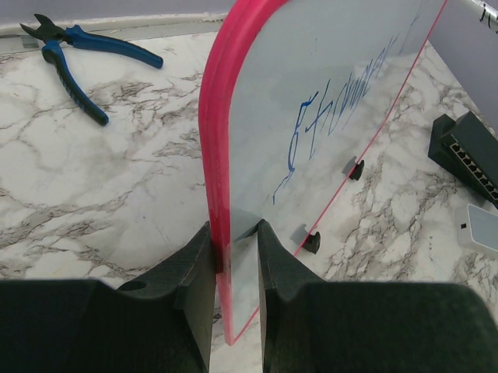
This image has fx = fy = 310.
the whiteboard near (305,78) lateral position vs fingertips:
right: 2.5cm
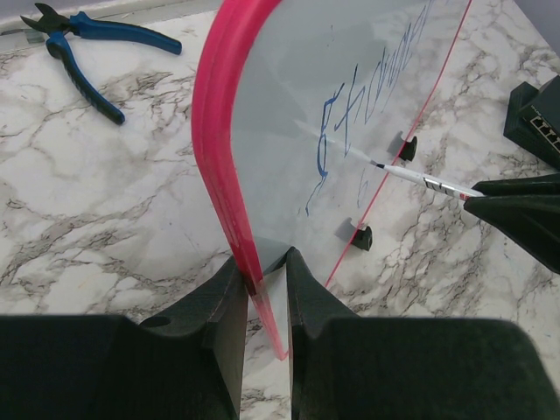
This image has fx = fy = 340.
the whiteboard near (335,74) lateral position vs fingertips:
right: 2.3cm
